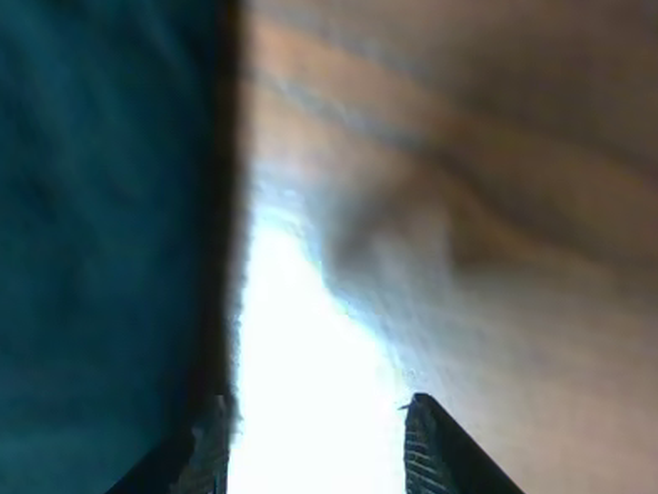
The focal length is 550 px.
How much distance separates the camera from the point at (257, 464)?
5.6 inches.
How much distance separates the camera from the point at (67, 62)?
4.6 inches.
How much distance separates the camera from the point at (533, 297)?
4.8 inches.
